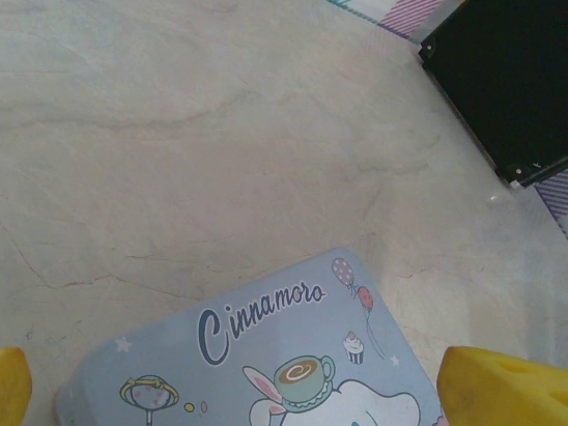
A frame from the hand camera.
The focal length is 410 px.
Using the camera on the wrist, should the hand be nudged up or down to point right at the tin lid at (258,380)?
down
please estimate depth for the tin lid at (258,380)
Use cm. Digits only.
17.6
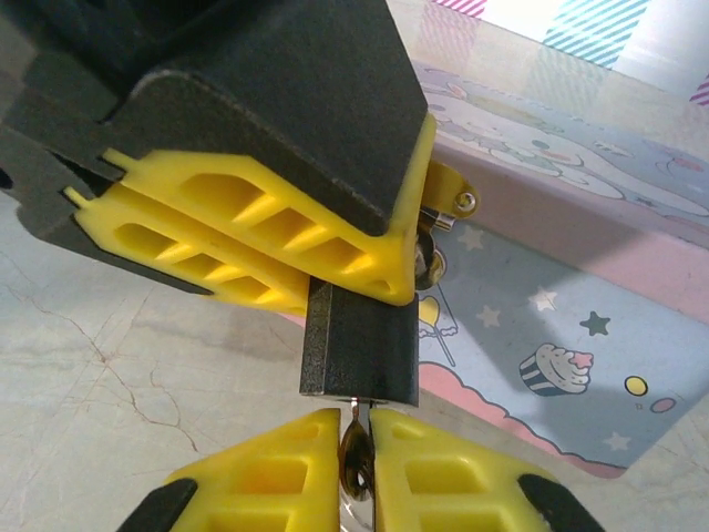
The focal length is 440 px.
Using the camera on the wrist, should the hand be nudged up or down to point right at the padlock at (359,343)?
up
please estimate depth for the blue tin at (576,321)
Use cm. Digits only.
11.3
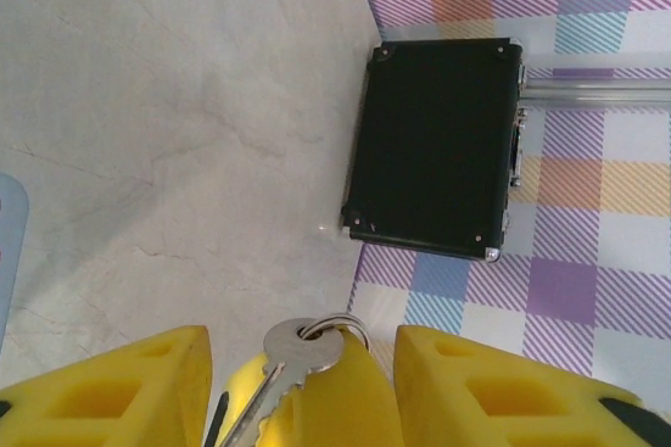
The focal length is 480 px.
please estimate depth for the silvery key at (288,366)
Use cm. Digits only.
9.6
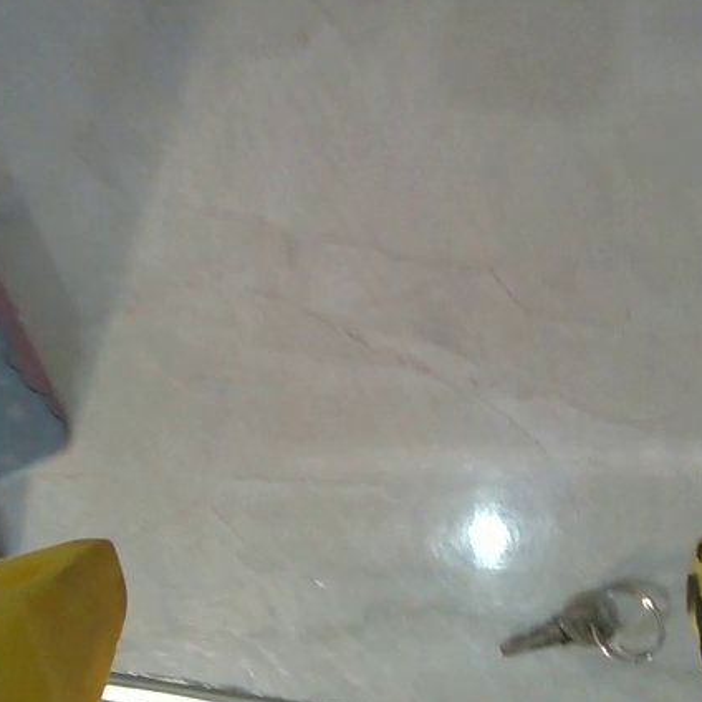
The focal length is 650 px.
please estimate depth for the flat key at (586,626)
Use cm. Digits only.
20.3
